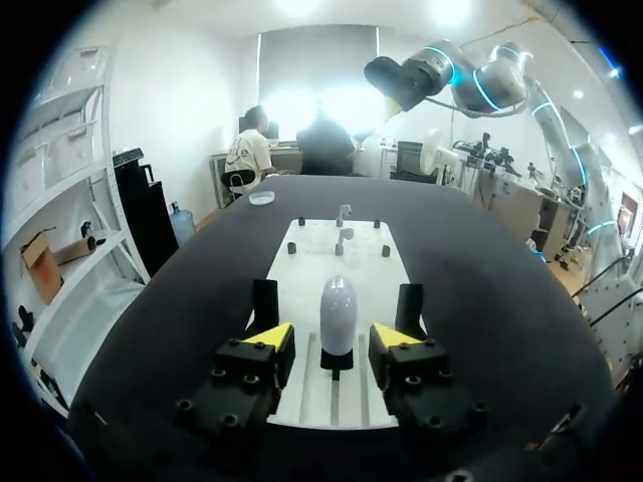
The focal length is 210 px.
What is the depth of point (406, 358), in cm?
7.0
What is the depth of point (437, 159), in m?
1.144
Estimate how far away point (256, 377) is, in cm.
6.5
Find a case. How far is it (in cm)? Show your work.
Location: (339, 313)
Opposite edges: (319, 327), (356, 327)
Apparent span = 356 − 319 = 37 px
Actual span ≈ 2.2 cm
Depth = focal length × actual span / apparent span = 210 × 2.2 / 37 = 12.5 cm
